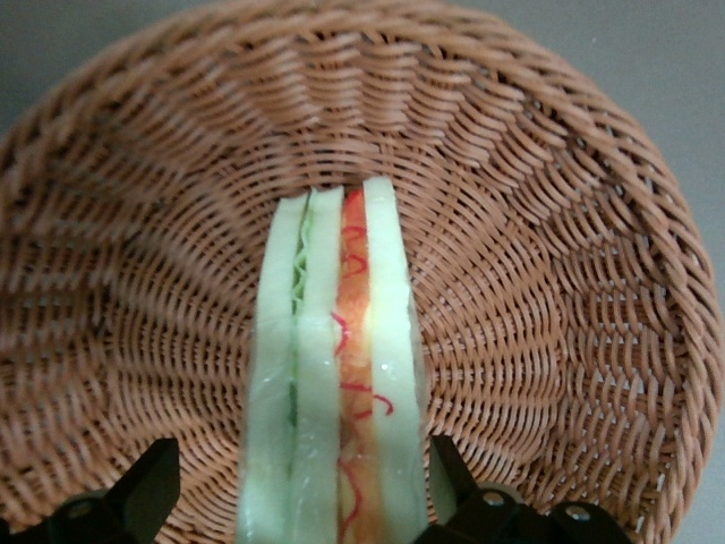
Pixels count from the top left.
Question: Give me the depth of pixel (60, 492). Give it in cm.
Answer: 18.7 cm

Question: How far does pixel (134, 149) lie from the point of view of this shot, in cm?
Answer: 16.4 cm

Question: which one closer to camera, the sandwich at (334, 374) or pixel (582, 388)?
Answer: the sandwich at (334, 374)

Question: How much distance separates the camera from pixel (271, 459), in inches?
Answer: 4.7 in

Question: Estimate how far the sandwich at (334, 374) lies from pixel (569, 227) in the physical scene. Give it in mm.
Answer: 119 mm

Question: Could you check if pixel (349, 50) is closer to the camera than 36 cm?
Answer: yep

